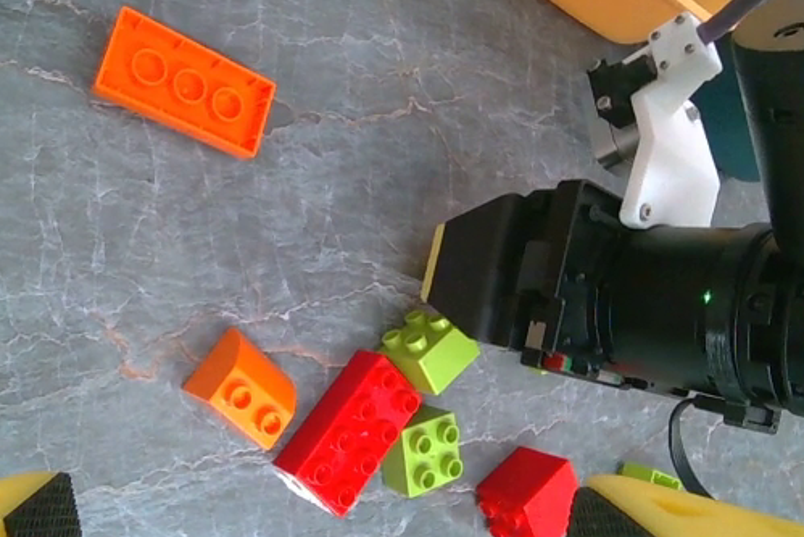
Q: What's the sideways direction that gets the gripper in line with the square green brick at x=424, y=460?
A: right
Q: To bring the orange oblong brick at x=155, y=73 to the square green brick at x=424, y=460, is the motion to the right or to the left in the image?
A: right
Q: Which way, left or right, should the orange oblong brick at x=155, y=73 be dragged across the image to reach the red lego at x=339, y=449?
A: right
Q: in the photo, does the orange oblong brick at x=155, y=73 have to go down or up to get to the square green brick at x=424, y=460?
A: down
Q: In this photo, would you say the red lego at x=339, y=449 is down or up from the orange oblong brick at x=155, y=73?
A: down
Q: Say the robot moves its gripper 200 millimeters forward in the direction it's pointing. Would the fingertips end up past where they'd be level with the orange oblong brick at x=155, y=73? True or false?
A: True.
Q: Would the fingertips stop short of being level with the red lego at x=339, y=449 if the gripper moved 280 millimeters the way it points? True or false?
A: False.
